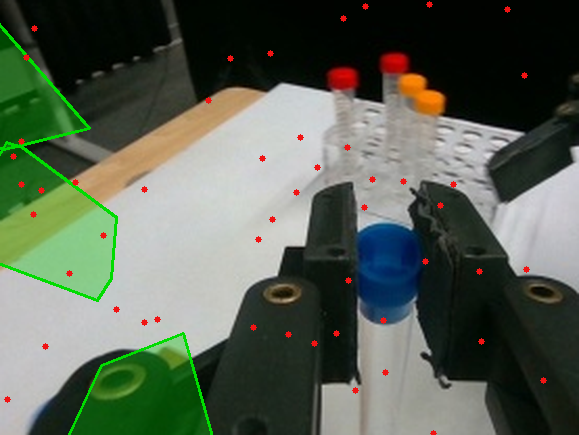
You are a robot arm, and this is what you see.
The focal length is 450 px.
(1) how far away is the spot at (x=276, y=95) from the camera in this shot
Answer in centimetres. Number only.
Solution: 62.2
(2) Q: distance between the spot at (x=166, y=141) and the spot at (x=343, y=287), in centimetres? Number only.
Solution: 55.0
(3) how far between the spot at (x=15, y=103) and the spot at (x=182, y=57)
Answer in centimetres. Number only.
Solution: 82.4
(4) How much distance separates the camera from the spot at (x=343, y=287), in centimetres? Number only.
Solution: 7.7
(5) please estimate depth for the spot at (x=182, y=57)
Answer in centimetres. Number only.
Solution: 248.5
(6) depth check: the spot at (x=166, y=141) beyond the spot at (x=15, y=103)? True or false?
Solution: false
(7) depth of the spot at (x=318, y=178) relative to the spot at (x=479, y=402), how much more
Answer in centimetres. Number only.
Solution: 19.7
